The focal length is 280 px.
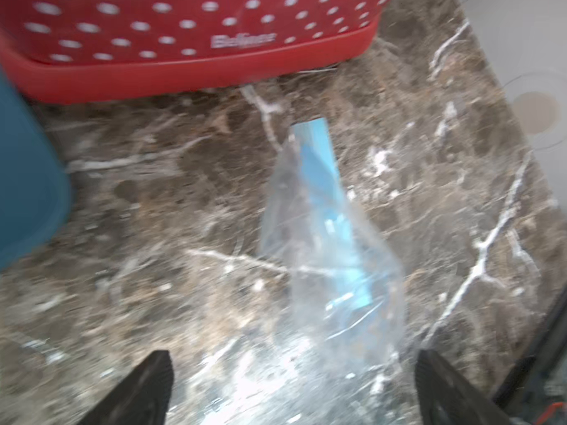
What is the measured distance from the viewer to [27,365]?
0.589 feet

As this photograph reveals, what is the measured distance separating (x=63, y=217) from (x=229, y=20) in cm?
15.8

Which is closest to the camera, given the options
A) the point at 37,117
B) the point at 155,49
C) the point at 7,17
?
the point at 7,17

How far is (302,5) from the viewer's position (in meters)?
0.169

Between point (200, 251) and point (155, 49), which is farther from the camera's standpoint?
point (200, 251)

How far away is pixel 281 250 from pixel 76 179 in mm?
154

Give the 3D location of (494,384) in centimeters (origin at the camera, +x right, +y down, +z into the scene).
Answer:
(22.8, 17.3, 29.3)

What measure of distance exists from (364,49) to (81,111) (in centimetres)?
23.4

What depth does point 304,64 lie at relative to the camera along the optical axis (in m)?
0.231

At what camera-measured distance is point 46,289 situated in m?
0.186

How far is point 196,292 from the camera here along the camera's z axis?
0.695ft

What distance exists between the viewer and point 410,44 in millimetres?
296

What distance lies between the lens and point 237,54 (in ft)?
0.635

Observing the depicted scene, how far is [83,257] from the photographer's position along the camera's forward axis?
19.3cm

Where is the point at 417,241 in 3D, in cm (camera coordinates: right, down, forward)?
(13.5, 2.7, 27.7)

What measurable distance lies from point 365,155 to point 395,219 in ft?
0.217

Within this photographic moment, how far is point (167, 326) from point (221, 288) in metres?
0.043

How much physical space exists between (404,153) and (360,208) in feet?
0.252

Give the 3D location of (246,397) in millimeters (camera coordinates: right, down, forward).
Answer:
(-28, 132, 216)

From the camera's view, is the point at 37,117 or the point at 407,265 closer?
the point at 37,117

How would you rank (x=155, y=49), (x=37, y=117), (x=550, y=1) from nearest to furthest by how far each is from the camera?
(x=155, y=49) < (x=37, y=117) < (x=550, y=1)

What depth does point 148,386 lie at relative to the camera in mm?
83

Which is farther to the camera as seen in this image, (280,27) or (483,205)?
(483,205)
